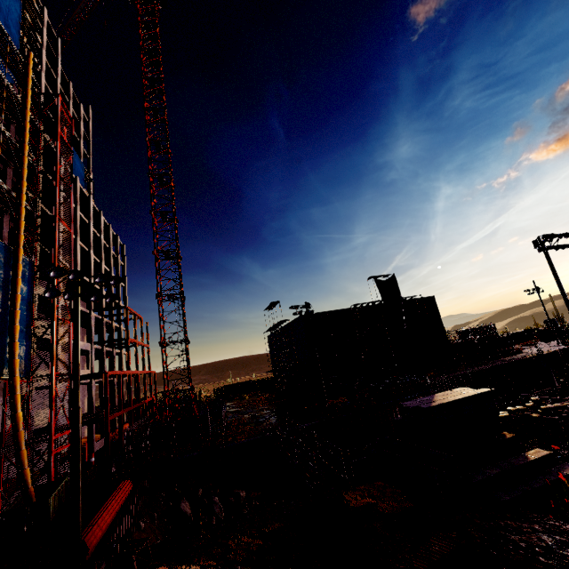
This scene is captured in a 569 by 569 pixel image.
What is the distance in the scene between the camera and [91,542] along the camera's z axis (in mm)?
11656

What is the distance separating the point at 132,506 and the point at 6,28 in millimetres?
43095

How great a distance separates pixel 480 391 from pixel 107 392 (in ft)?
94.7

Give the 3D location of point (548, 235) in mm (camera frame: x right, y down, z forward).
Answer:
(17865, -3344, 19281)

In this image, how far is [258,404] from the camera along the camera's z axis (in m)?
43.0

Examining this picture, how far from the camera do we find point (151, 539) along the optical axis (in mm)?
16953

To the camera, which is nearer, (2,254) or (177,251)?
(2,254)

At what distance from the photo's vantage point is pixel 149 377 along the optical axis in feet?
147

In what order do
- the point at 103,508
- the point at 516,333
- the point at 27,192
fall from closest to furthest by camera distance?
1. the point at 103,508
2. the point at 27,192
3. the point at 516,333

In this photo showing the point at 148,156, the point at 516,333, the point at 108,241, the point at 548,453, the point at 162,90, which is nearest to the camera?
the point at 548,453

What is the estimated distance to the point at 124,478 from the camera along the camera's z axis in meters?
20.3

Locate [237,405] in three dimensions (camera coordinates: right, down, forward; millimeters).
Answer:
(-7490, 19475, 45656)

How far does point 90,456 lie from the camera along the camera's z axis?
72.9ft

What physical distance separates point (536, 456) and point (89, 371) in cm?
3851

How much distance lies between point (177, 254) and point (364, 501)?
92.5 ft

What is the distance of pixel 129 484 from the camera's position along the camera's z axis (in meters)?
17.3

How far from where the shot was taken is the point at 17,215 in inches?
733

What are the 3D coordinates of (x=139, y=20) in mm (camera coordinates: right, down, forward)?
(-20390, -36976, 39906)

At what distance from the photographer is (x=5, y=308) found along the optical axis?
17.1m

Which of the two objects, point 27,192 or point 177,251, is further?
point 177,251

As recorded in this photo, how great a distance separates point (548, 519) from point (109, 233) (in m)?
53.7

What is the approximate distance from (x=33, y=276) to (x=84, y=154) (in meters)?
42.3

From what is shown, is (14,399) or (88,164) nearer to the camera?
(14,399)
